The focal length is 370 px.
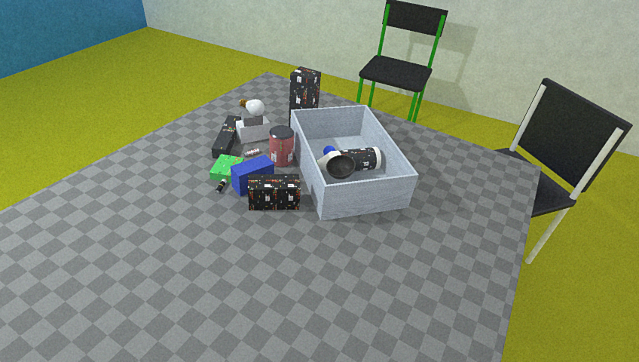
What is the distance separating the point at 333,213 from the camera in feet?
3.258

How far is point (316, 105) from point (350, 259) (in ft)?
1.935

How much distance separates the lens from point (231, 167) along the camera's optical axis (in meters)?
1.020

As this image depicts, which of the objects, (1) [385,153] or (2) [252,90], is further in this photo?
(2) [252,90]

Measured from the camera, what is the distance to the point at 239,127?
1.202 metres

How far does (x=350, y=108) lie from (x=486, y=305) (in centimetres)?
71.3

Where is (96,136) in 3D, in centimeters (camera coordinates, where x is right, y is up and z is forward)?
(-149.2, 29.4, 249.8)

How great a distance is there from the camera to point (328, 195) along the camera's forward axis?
3.098ft

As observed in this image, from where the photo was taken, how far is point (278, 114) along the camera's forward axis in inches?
55.18

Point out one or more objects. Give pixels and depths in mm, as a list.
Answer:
- box (304, 89): 1203 mm
- block (252, 131): 1226 mm

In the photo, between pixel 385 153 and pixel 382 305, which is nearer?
pixel 382 305

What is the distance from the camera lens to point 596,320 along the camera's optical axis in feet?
5.681

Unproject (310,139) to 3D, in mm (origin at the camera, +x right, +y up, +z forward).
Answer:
(-30, 143, 1282)

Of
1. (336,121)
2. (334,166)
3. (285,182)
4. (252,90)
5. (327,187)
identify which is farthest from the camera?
(252,90)

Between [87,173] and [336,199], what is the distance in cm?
71.4

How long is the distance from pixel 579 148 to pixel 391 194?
1118 mm

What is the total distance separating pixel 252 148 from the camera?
4.011 feet

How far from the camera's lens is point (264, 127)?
1.238 metres
